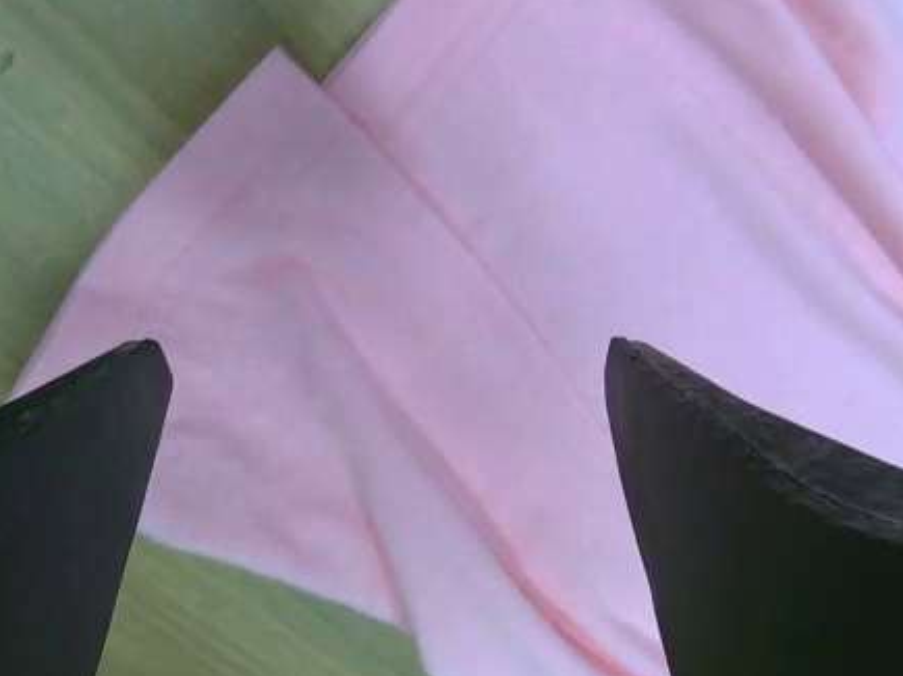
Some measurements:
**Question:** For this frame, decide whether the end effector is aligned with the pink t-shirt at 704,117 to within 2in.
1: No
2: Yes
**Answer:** 1

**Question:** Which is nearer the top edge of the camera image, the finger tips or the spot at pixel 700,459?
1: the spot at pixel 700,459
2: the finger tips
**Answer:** 2

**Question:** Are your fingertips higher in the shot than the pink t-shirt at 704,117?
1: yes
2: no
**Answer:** 2

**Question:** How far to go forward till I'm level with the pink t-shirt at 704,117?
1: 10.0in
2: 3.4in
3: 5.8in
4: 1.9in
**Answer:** 2

